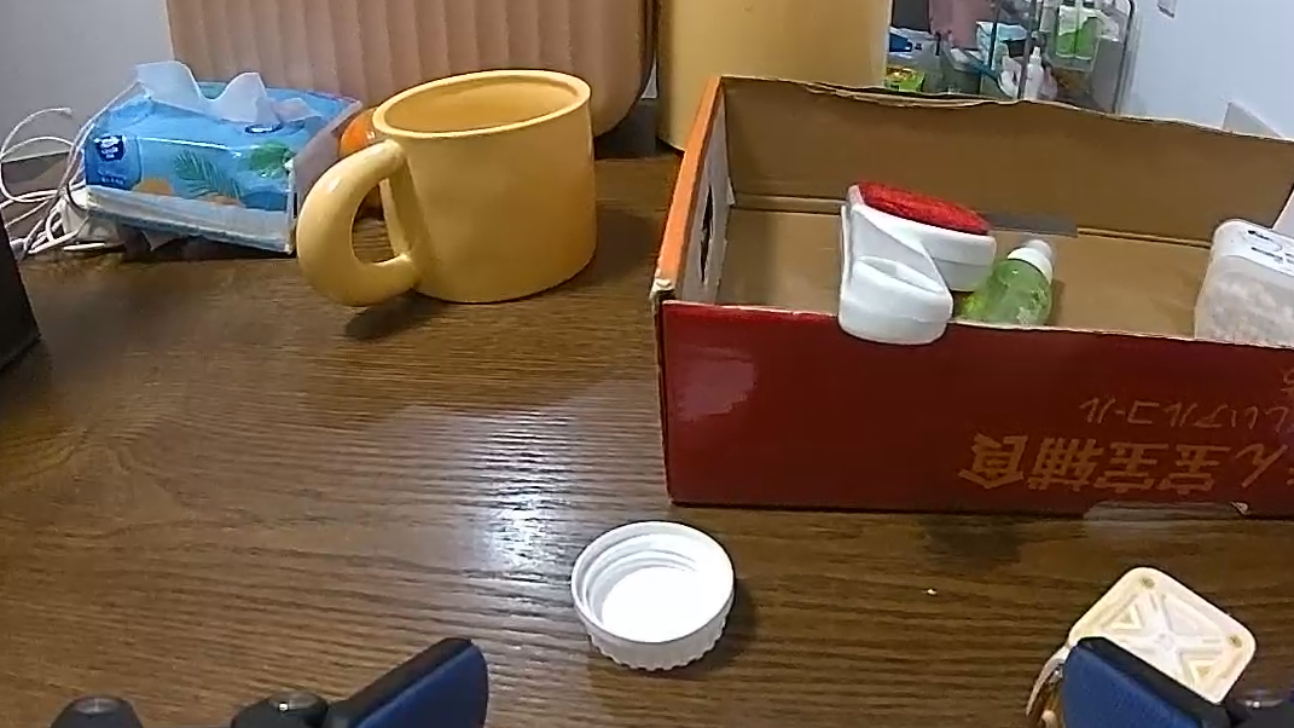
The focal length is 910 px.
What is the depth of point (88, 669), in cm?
19.7
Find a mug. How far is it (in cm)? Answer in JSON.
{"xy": [481, 165], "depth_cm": 32.8}
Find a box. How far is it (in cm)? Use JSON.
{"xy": [1106, 405], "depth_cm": 24.3}
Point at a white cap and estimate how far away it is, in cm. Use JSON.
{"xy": [649, 585], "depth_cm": 22.8}
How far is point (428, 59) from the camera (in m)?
0.457
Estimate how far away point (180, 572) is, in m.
0.232
